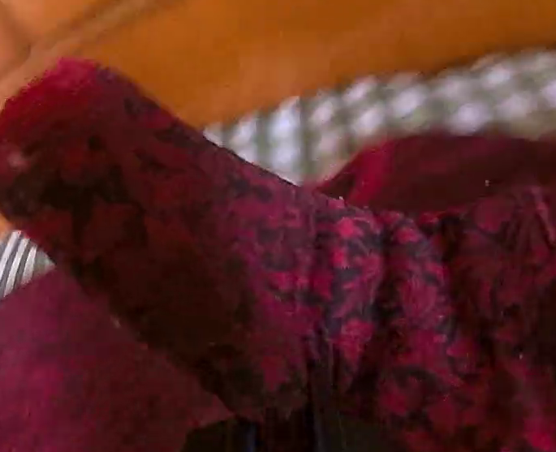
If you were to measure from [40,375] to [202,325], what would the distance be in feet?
0.616

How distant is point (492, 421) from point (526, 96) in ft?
0.625

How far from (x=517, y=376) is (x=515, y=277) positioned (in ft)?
0.100

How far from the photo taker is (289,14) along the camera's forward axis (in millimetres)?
313

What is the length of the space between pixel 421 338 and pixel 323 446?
0.066 meters

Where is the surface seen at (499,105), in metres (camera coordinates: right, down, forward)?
(0.121, -0.068, 0.249)

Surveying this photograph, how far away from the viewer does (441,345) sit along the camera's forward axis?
0.138 metres

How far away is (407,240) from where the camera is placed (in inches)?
6.21

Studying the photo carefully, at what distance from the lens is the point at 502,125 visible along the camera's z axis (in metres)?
0.242

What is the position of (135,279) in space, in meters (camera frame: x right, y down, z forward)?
(-0.029, 0.011, 0.098)

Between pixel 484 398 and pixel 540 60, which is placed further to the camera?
pixel 540 60

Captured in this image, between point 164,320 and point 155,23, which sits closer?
point 164,320

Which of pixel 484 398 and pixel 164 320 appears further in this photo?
pixel 484 398

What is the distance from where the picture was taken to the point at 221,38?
0.325 metres

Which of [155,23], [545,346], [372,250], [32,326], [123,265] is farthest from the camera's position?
[155,23]

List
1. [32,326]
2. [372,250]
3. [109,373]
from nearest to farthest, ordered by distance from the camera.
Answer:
[372,250]
[109,373]
[32,326]

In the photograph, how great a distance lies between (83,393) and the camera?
21.7 cm

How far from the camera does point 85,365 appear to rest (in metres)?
0.228

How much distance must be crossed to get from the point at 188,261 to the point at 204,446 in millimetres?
38

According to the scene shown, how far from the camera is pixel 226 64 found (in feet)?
1.116

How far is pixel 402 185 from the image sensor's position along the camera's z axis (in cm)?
20.9

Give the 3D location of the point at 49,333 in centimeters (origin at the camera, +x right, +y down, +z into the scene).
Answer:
(-12.9, 5.9, 25.6)

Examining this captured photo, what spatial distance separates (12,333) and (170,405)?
0.471ft
